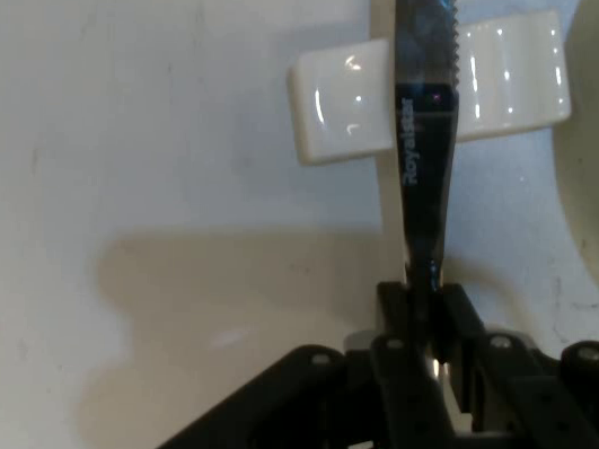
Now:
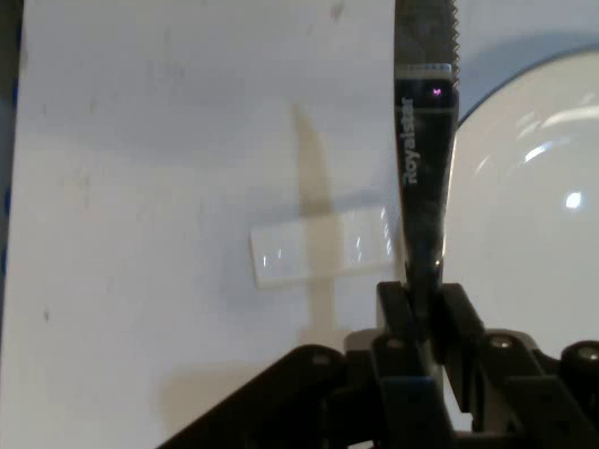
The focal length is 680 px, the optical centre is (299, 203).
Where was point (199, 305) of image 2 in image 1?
[195, 207]
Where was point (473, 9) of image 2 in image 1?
out of view
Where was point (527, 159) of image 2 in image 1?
out of view
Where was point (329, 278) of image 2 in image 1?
hidden
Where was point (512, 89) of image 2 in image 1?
out of view
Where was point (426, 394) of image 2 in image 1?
on the gripper
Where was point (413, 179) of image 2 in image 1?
moved
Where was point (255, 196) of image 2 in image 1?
[296, 16]
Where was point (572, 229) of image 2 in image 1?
out of view
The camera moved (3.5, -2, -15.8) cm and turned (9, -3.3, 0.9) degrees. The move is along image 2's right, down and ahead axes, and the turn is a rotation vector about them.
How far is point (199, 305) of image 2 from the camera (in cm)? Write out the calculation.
In image 1: (195, 207)
Lens distortion: small
With the camera's turn undone = (195, 207) rotated by (-9, 3.3, -0.9) degrees = (235, 316)
Disparity in x = 235 - 199 = 36 px
Pixels from centre = 235 - 299 = -64 px
Depth = (focal length * move right - pixels from centre * move ahead) / disparity = (680 * 3.5 - (-64) * (-15.8)) / 36 = (2380 - 1011.2) / 36 = 1368.8 / 36 = 38.0 cm
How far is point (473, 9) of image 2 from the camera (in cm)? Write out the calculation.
In image 1: out of view, so can't triangulate
Depth by eye ~ 36.6 cm
